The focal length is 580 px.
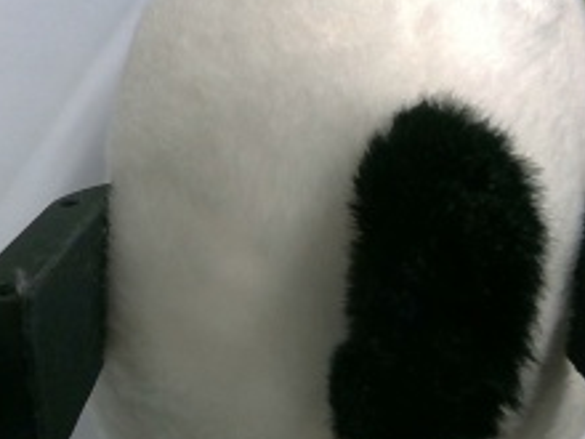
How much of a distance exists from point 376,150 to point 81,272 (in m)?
0.045

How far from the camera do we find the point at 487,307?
0.237ft

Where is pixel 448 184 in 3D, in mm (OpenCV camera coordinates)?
(19, -4, 70)

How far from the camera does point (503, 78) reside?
2.97 inches

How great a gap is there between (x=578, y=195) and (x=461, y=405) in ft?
0.123

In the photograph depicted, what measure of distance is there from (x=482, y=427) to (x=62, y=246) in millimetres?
60

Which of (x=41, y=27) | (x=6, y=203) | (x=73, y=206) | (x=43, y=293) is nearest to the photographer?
(x=43, y=293)

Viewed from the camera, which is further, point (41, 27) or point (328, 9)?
point (41, 27)

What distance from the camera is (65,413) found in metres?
0.078

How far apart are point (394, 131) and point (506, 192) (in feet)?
0.050

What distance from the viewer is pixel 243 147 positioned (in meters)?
0.078

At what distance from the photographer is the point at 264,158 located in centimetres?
7.7

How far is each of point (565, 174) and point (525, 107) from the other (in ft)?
0.044

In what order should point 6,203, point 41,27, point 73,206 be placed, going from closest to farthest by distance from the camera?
point 73,206 → point 6,203 → point 41,27

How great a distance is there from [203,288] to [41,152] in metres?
0.152

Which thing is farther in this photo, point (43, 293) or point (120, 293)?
point (120, 293)

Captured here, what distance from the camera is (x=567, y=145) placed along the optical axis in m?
0.083

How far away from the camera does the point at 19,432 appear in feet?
0.232

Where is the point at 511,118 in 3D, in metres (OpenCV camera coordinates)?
(0.029, -0.013, 0.076)

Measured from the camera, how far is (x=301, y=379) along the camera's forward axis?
0.082 metres

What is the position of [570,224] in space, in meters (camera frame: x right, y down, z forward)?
(0.041, 0.001, 0.087)

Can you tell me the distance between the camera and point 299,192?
0.077 m

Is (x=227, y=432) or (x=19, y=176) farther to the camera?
(x=19, y=176)
